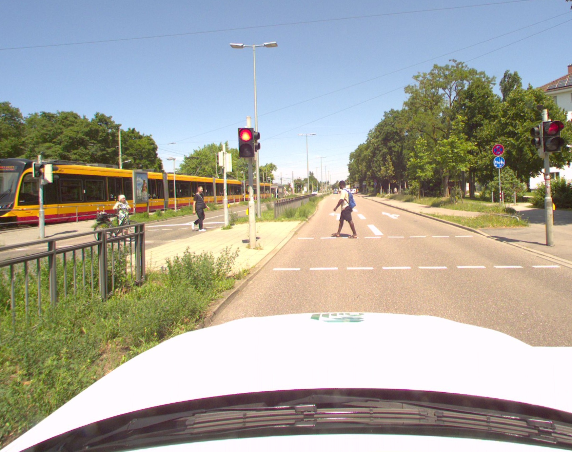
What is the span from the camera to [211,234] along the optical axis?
40.3ft

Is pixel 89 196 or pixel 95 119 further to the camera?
pixel 95 119

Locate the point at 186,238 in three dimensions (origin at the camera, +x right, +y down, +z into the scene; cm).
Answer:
(-304, 35, 1118)

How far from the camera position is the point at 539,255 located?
259 inches

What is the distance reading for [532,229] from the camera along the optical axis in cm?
960

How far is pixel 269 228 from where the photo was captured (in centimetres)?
1261

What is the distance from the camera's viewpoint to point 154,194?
27834 mm

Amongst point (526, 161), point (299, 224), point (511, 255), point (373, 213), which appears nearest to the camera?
point (511, 255)

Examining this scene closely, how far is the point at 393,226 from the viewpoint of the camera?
494 inches

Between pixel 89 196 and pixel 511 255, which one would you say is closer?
pixel 511 255

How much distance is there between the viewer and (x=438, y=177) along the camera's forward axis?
34.9 meters

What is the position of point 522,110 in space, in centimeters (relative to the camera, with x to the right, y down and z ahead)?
(2078, -987, 2530)

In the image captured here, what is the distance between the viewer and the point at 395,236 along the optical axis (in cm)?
995

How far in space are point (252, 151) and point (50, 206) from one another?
14.9 m

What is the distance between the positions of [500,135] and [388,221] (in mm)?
23866

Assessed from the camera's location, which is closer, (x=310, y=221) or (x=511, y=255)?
(x=511, y=255)

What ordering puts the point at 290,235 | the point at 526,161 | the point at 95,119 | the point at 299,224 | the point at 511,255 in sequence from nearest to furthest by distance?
the point at 511,255, the point at 290,235, the point at 299,224, the point at 526,161, the point at 95,119

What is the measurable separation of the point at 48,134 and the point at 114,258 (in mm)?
63689

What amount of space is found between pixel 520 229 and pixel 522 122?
2111 centimetres

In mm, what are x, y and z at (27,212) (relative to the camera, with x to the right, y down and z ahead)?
(-11943, -764, 17491)

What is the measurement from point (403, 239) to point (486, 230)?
3.20 meters

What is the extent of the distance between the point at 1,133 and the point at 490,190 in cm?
8608

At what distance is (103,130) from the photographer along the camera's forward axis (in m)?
57.4
